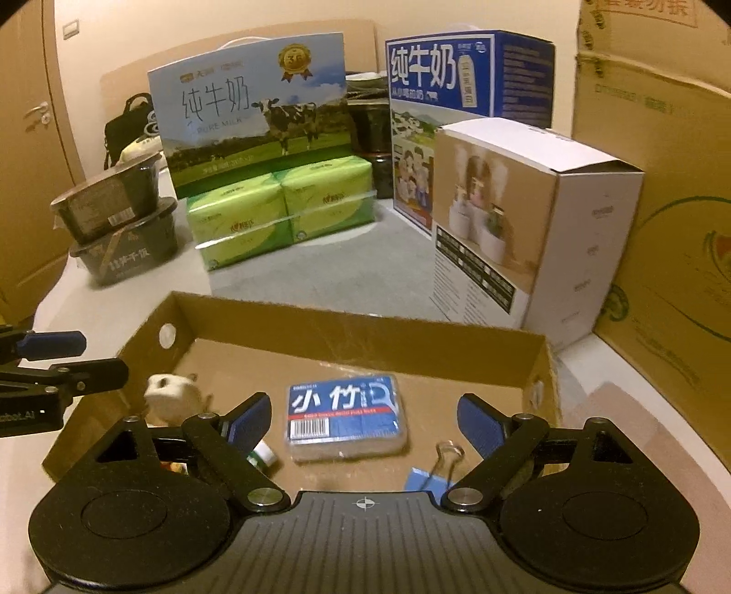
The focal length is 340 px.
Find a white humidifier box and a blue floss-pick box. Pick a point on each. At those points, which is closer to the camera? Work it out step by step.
White humidifier box: pixel (526, 220), depth ≈ 19.1 cm
Blue floss-pick box: pixel (345, 418), depth ≈ 21.9 cm
Compare the depths: 19.1 < 21.9
Answer: white humidifier box
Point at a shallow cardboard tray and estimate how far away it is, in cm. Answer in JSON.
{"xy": [347, 329], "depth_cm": 26.2}
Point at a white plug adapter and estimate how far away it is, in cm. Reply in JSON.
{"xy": [172, 393], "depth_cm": 21.8}
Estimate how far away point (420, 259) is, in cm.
41.3
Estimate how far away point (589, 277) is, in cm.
23.0
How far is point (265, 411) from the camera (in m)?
0.116
